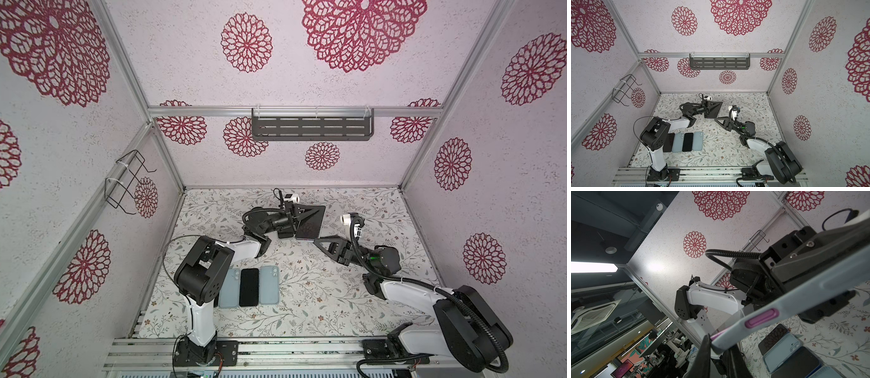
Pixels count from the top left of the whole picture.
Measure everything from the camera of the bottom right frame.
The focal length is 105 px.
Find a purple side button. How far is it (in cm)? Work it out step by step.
Location: (762, 318)
Endpoints: (746, 326), (778, 310)
Size in pixels = sqrt((778 - 746)^2 + (326 - 310)^2) = 36 px
Real size ≈ 2.3 cm
Distance from the camera = focal length * real size / size in pixels = 105 * 2.3 / 36 = 6.7 cm
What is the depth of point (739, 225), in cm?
69.4
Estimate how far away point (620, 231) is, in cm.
210.9
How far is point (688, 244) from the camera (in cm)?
73.9
